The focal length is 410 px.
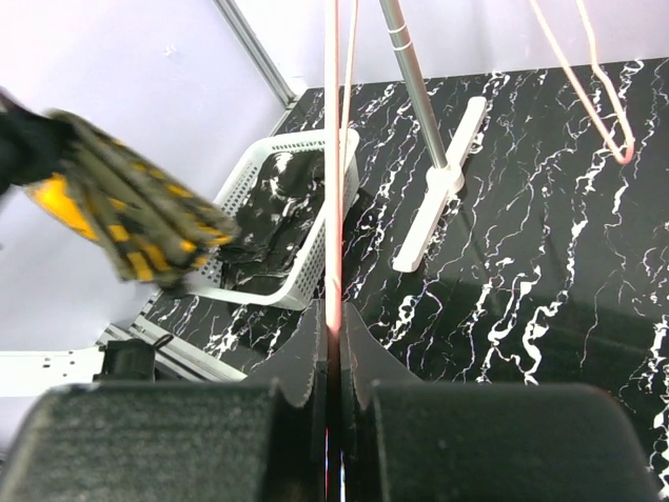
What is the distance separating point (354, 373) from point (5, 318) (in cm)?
90.3

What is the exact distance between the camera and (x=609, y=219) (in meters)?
0.53

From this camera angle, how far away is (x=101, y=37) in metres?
0.78

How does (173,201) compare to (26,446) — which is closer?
(26,446)

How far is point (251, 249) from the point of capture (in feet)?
2.29

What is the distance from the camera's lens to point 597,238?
51.9cm

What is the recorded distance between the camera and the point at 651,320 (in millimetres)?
441

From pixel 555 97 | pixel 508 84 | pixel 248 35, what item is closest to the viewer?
pixel 555 97

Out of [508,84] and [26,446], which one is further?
[508,84]

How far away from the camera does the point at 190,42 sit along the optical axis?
0.91 m

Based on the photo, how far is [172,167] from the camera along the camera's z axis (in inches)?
36.85

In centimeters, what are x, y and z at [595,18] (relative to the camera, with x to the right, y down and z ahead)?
(40.8, -36.3, 63.5)

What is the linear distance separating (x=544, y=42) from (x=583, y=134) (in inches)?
7.87

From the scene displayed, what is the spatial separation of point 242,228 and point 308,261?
0.22 metres

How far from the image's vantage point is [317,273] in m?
0.66

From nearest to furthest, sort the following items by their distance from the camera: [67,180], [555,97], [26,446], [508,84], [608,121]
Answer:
[26,446]
[67,180]
[608,121]
[555,97]
[508,84]

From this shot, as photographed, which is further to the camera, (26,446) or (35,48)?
(35,48)

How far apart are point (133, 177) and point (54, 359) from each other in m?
0.28

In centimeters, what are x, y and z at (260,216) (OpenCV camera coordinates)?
(-13.5, -6.4, 76.1)

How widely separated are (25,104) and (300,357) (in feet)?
2.83

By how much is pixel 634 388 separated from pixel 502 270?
0.20 m

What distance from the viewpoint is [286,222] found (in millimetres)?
708

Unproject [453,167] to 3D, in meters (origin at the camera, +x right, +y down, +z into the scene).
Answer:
(0.189, -0.132, 0.653)
